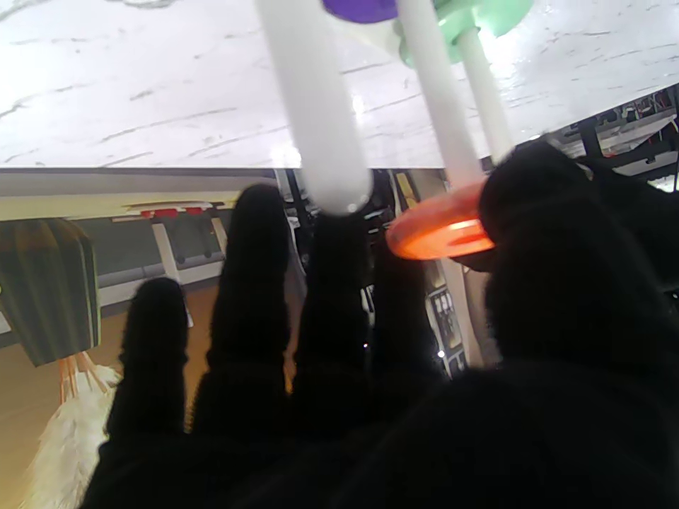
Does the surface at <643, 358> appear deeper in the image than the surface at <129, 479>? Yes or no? No.
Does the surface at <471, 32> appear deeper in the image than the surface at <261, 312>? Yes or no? Yes.
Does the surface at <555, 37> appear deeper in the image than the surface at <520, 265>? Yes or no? Yes.
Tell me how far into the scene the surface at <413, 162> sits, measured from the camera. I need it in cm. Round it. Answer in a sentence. Its depth is about 60 centimeters.
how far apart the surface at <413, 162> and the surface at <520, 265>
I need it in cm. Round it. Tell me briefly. Somewhere around 56 centimeters.
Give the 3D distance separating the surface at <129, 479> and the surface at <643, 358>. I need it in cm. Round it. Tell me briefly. About 9 centimeters, straight-line.
